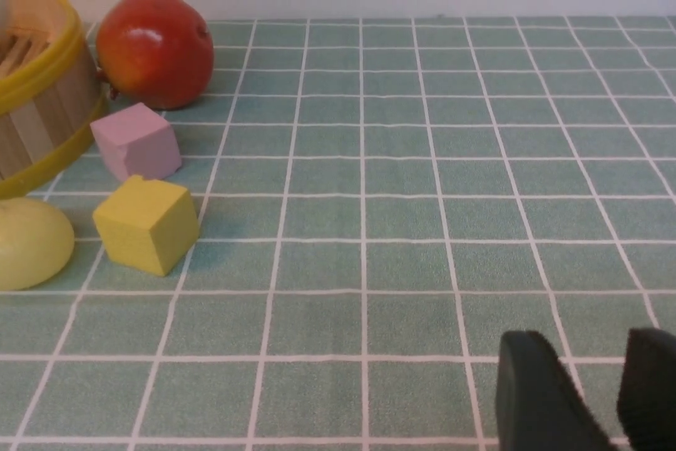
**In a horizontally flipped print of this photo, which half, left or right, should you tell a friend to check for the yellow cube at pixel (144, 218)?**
right

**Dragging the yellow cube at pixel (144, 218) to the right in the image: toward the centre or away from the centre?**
toward the centre

